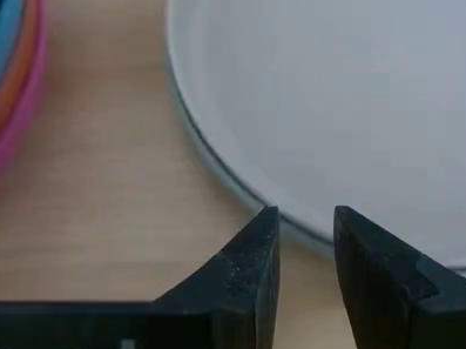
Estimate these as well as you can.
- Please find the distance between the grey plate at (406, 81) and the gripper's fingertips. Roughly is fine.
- Around 10 cm.
